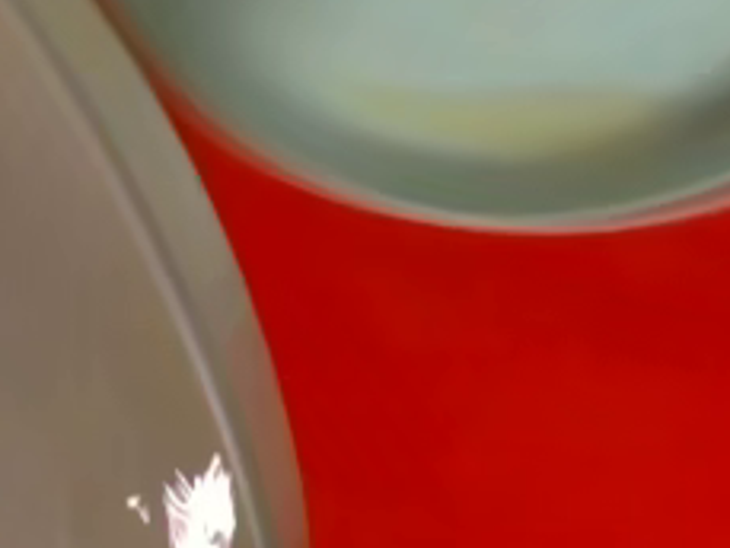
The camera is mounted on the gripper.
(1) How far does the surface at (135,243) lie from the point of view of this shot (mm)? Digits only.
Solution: 97
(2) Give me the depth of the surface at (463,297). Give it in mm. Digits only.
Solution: 212
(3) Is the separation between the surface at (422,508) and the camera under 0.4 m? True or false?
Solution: True
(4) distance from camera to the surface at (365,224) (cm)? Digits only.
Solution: 21.5
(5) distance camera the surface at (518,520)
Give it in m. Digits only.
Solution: 0.216
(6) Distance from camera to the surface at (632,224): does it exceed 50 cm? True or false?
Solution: False
